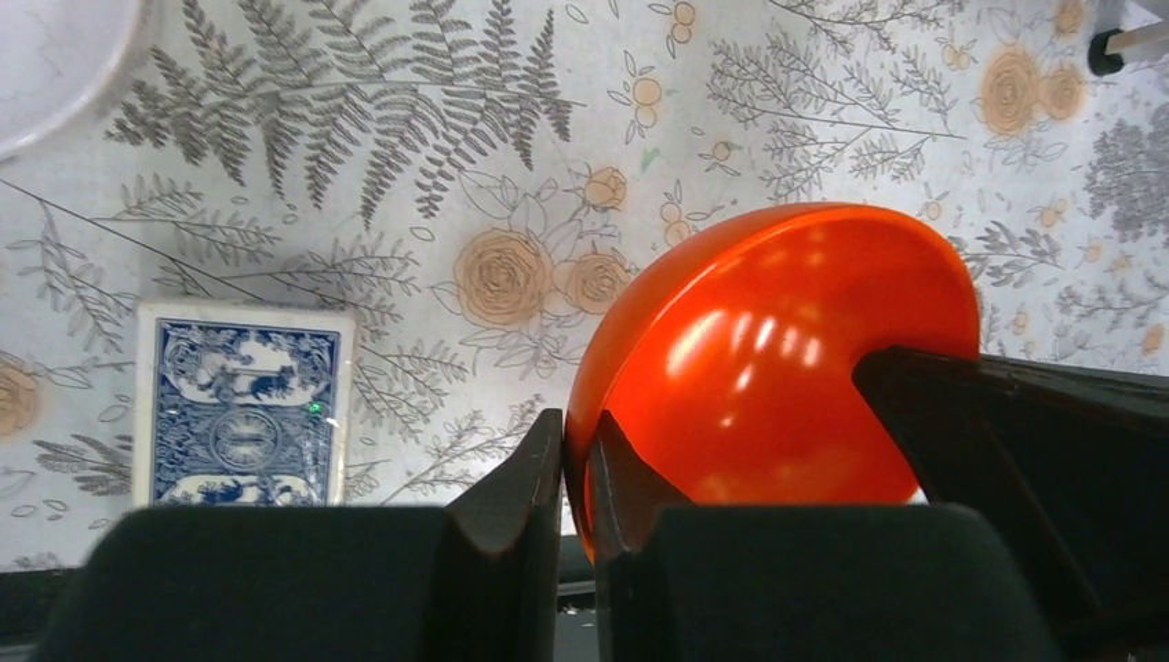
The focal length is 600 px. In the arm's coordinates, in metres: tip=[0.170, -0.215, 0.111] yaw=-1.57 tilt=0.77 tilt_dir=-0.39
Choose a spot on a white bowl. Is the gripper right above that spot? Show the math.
White bowl: at (66, 37)
Going straight down, the gripper lands at: (495, 343)
Offset right in the image ≈ -0.128 m
Offset up in the image ≈ 0.101 m
Image right, in the arm's axes = (cos(yaw), sin(yaw)) = (cos(-1.57), sin(-1.57)) = (0.001, -1.000)
Image up, in the arm's axes = (-sin(yaw), cos(yaw)) = (1.000, 0.001)
Move = offset right × image right + offset up × image up = -0.128 × (0.001, -1.000) + 0.101 × (1.000, 0.001) = (0.101, 0.128) m
Goal = tip + move = (0.170, -0.215) + (0.101, 0.128) = (0.271, -0.087) m
Length of the move = √(0.101² + 0.128²) = 0.163 m
Lined up (within 0.02 m)? 0.163 ≥ 0.02, so no
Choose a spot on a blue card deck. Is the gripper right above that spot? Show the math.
Blue card deck: at (241, 414)
Going straight down, the gripper lands at: (495, 343)
Offset right in the image ≈ -0.091 m
Offset up in the image ≈ -0.016 m
Image right, in the arm's axes = (cos(yaw), sin(yaw)) = (cos(-1.57), sin(-1.57)) = (0.001, -1.000)
Image up, in the arm's axes = (-sin(yaw), cos(yaw)) = (1.000, 0.001)
Move = offset right × image right + offset up × image up = -0.091 × (0.001, -1.000) + (-0.016) × (1.000, 0.001) = (-0.016, 0.091) m
Goal = tip + move = (0.170, -0.215) + (-0.016, 0.091) = (0.154, -0.124) m
Length of the move = √((-0.016)² + 0.091²) = 0.092 m
Lined up (within 0.02 m)? 0.092 ≥ 0.02, so no
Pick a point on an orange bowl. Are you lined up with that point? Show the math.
Orange bowl: at (805, 286)
Going straight down, the gripper lands at: (495, 343)
Offset right in the image ≈ 0.061 m
Offset up in the image ≈ 0.031 m
Image right, in the arm's axes = (cos(yaw), sin(yaw)) = (cos(-1.57), sin(-1.57)) = (0.001, -1.000)
Image up, in the arm's axes = (-sin(yaw), cos(yaw)) = (1.000, 0.001)
Move = offset right × image right + offset up × image up = 0.061 × (0.001, -1.000) + 0.031 × (1.000, 0.001) = (0.031, -0.061) m
Goal = tip + move = (0.170, -0.215) + (0.031, -0.061) = (0.201, -0.276) m
Length of the move = √(0.031² + (-0.061)²) = 0.068 m
Lined up (within 0.02 m)? 0.068 ≥ 0.02, so no
